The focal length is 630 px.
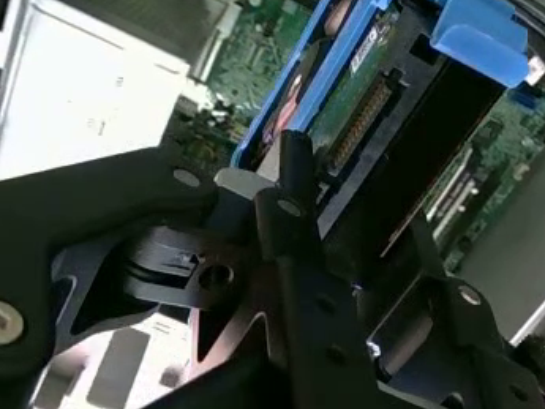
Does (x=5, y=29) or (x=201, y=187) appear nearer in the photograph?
(x=201, y=187)

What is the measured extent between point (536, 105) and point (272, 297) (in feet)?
1.348

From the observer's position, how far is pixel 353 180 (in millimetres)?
135

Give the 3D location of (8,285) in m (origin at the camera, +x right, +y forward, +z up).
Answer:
(-0.031, 0.074, -0.010)

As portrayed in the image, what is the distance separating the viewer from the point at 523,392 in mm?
92

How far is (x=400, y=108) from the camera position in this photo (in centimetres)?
12.8

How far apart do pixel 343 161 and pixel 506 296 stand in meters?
0.327

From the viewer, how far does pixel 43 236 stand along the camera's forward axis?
0.275 ft

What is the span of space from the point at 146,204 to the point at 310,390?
0.137 feet

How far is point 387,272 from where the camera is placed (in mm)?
136

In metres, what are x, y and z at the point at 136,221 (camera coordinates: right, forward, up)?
(-0.021, 0.098, -0.003)

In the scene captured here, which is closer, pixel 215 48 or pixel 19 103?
pixel 19 103

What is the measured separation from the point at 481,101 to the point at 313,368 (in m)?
0.072

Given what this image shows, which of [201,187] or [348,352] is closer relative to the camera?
[348,352]

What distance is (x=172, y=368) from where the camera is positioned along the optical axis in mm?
597

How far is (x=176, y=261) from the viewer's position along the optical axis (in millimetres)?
107

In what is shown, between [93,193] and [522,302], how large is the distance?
35.8 centimetres

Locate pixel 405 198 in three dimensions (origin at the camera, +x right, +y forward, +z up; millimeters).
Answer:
(29, 134, 1)

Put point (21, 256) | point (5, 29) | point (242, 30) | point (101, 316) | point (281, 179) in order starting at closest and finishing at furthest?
point (21, 256)
point (101, 316)
point (281, 179)
point (5, 29)
point (242, 30)

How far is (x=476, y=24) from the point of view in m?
0.116

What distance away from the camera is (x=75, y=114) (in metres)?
0.323

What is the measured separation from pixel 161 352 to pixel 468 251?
295 millimetres

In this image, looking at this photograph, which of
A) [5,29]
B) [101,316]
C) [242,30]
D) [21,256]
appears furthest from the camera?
[242,30]
